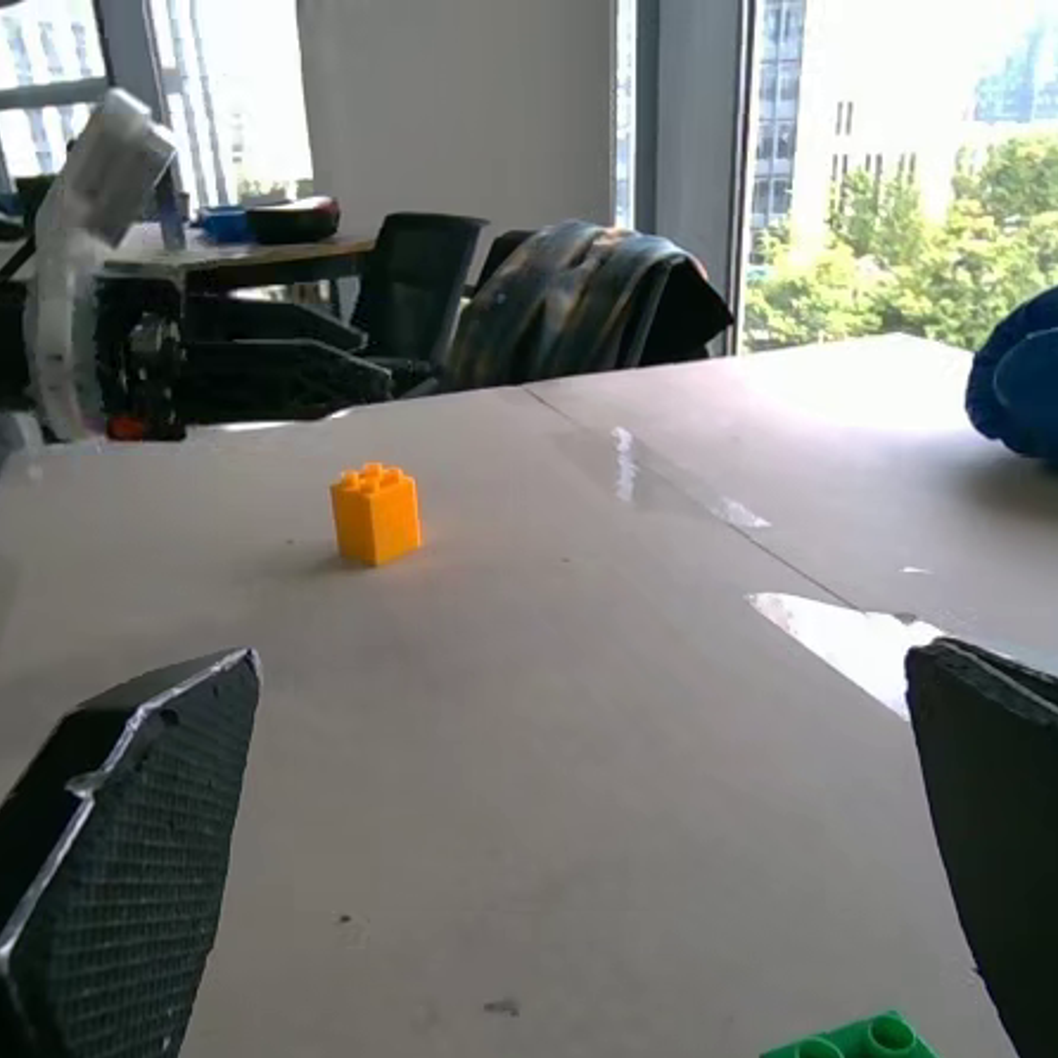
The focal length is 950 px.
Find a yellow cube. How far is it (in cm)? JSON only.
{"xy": [375, 511], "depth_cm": 46.8}
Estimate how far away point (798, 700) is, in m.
0.350
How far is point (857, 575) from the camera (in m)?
0.439
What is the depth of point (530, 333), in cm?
106.9
